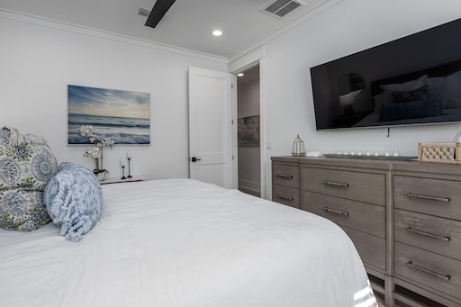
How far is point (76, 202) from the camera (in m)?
1.012
